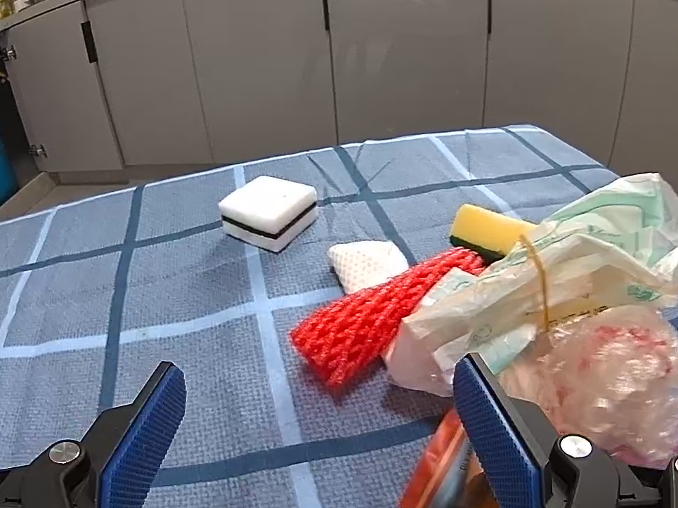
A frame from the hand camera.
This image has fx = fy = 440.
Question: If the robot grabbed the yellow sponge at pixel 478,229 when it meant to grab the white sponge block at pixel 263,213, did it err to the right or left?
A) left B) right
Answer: B) right

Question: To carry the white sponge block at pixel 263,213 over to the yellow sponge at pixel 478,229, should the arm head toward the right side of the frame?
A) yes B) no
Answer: A) yes

